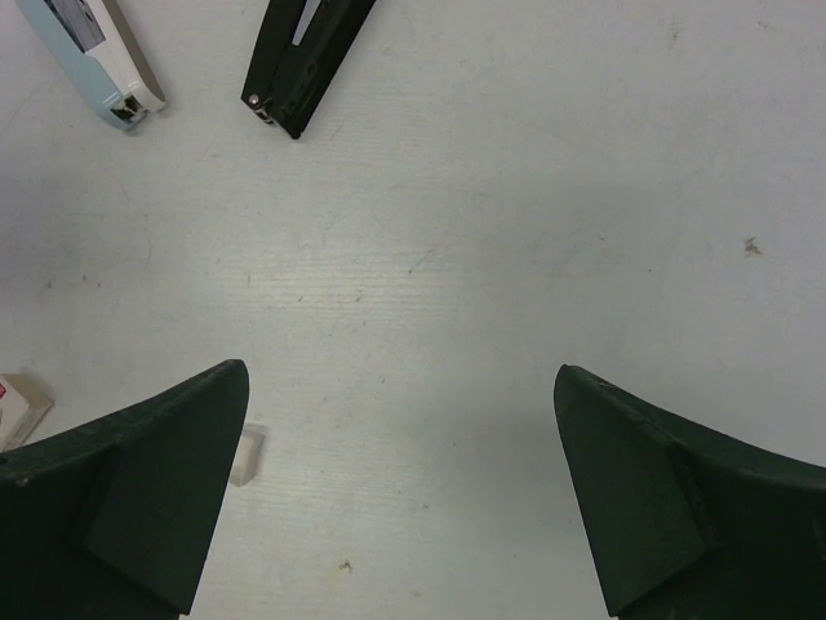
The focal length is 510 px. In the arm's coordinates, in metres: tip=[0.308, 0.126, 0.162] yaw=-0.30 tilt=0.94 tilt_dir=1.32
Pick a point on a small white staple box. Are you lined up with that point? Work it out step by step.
Small white staple box: at (23, 403)
Spot straight below the gripper: (421, 356)
Error right in the picture ≈ -0.241 m
Error up in the picture ≈ -0.030 m
Picture right, in the arm's axes = (cos(yaw), sin(yaw)) = (cos(-0.30), sin(-0.30)) = (0.955, -0.296)
Picture up, in the arm's axes = (-sin(yaw), cos(yaw)) = (0.296, 0.955)
Move = error right × picture right + error up × picture up = -0.241 × (0.955, -0.296) + (-0.030) × (0.296, 0.955) = (-0.239, 0.043) m
New position = tip + move = (0.308, 0.126) + (-0.239, 0.043) = (0.069, 0.169) m
Length of the move = √((-0.239)² + 0.043²) = 0.243 m
Lined up (within 0.02 m)? 0.243 ≥ 0.02, so no
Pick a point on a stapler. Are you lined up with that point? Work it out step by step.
Stapler: at (87, 35)
Spot straight below the gripper: (421, 356)
Error right in the picture ≈ -0.206 m
Error up in the picture ≈ 0.196 m
Picture right, in the arm's axes = (cos(yaw), sin(yaw)) = (cos(-0.30), sin(-0.30)) = (0.955, -0.296)
Picture up, in the arm's axes = (-sin(yaw), cos(yaw)) = (0.296, 0.955)
Move = error right × picture right + error up × picture up = -0.206 × (0.955, -0.296) + 0.196 × (0.296, 0.955) = (-0.139, 0.248) m
New position = tip + move = (0.308, 0.126) + (-0.139, 0.248) = (0.169, 0.374) m
Length of the move = √((-0.139)² + 0.248²) = 0.284 m
Lined up (within 0.02 m)? 0.284 ≥ 0.02, so no
